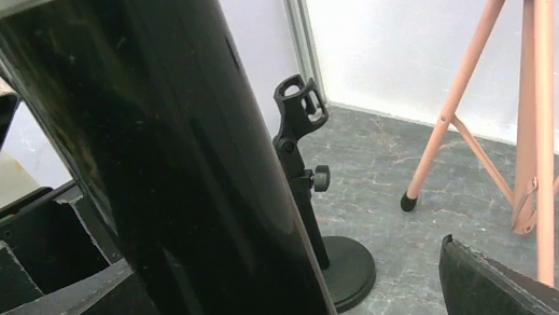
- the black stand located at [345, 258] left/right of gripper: right
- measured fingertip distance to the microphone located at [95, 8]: 10.0 cm
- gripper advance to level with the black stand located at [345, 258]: 20.2 cm
